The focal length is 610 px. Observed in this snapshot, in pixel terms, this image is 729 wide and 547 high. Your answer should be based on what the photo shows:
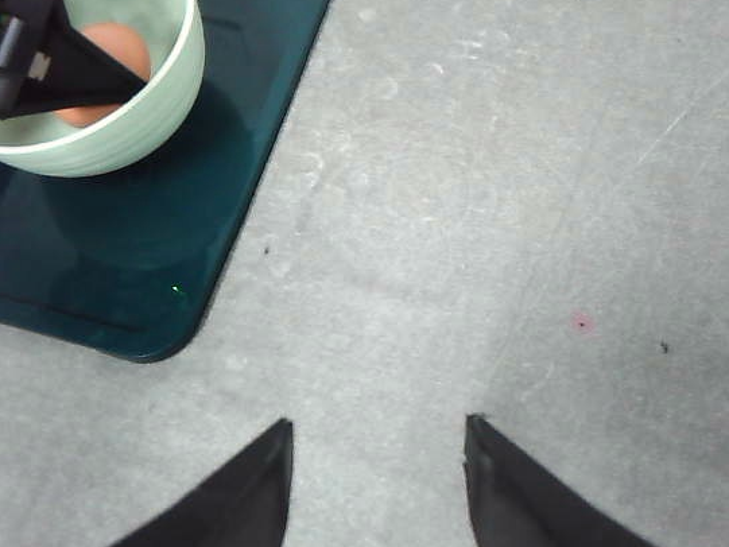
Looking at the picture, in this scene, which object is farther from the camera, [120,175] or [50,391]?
[120,175]

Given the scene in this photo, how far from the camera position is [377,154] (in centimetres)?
33.1

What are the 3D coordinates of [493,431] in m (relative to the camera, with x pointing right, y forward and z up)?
(0.025, 0.116, -0.031)

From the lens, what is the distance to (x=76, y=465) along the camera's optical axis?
0.906ft

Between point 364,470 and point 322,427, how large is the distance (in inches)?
1.06

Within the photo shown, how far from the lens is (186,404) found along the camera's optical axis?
0.284 meters

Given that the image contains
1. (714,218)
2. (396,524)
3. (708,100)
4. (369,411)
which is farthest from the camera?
(708,100)

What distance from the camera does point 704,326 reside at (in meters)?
0.279

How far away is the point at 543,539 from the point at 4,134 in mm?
319

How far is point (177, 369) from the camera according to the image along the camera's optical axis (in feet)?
0.954

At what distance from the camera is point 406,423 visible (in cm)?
27.2

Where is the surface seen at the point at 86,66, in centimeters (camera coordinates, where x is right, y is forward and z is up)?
(-12.4, 28.0, 9.3)

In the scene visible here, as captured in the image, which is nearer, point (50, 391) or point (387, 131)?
point (50, 391)

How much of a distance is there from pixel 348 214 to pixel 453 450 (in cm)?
12.9

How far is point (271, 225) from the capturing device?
31.9cm

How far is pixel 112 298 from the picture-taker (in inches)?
11.97

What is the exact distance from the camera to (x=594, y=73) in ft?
1.121

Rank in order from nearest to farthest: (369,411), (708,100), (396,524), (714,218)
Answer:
(396,524) → (369,411) → (714,218) → (708,100)

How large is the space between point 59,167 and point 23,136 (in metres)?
0.059

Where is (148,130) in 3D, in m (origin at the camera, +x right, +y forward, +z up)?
(-0.096, 0.277, 0.064)

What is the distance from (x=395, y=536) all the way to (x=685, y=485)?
0.124 metres

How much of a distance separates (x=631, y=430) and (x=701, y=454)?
30mm

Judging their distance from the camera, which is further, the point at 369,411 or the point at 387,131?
the point at 387,131
